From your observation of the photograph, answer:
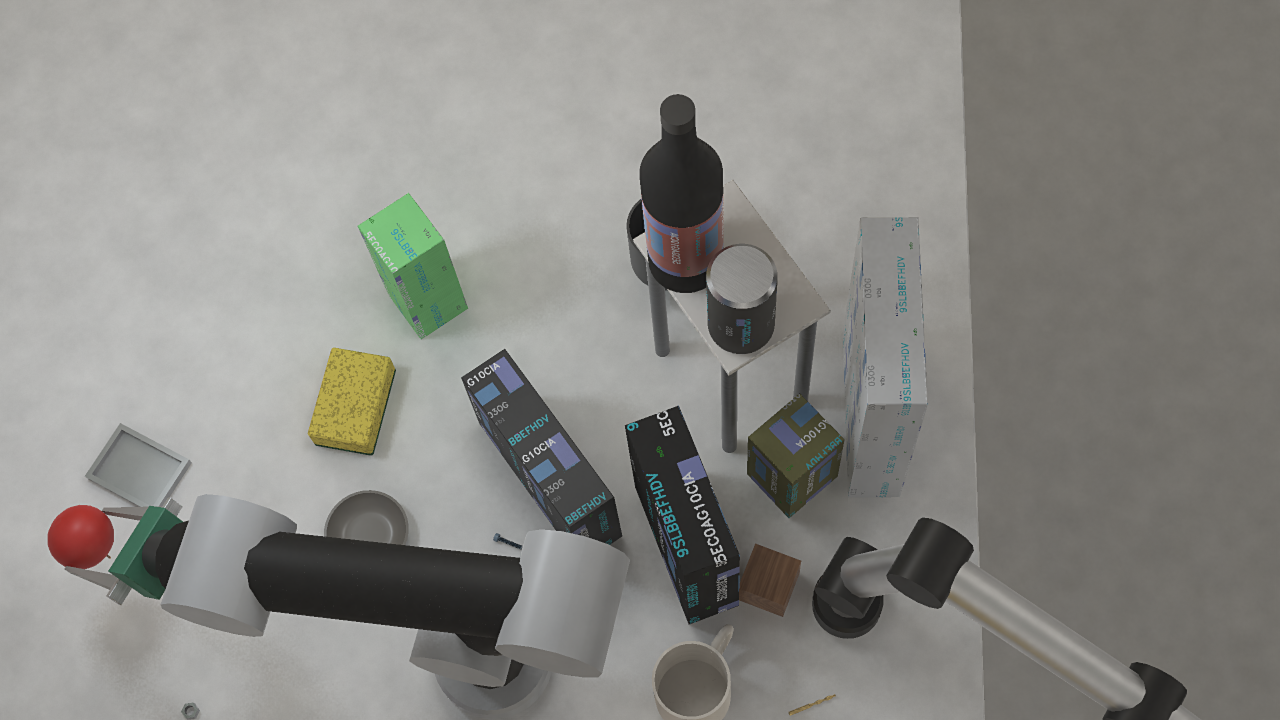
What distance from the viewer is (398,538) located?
1.976 metres

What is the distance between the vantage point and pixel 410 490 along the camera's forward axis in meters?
2.004

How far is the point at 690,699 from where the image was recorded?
6.231 feet

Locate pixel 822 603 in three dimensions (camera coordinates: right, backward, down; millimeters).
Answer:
(195, -1899, 260)

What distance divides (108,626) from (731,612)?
68.8 centimetres

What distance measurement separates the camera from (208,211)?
2146 millimetres

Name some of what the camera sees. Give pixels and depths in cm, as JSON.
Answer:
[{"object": "tray", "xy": [138, 468], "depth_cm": 202.6}, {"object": "sponge", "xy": [352, 401], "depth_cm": 200.6}]

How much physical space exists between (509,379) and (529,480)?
0.364 feet

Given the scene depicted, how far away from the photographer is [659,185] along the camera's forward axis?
1582 millimetres

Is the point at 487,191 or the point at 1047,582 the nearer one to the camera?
the point at 487,191

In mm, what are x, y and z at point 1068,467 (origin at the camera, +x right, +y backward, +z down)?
(676, -2800, 170)

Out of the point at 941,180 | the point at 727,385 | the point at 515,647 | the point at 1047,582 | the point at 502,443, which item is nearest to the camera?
the point at 515,647

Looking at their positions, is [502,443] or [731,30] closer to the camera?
[502,443]

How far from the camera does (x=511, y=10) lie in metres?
2.230

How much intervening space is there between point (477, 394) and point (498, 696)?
0.320 metres

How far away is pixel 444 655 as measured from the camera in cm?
169.0

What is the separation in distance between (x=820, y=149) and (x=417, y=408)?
1.881 ft

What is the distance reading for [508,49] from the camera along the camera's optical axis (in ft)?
7.248
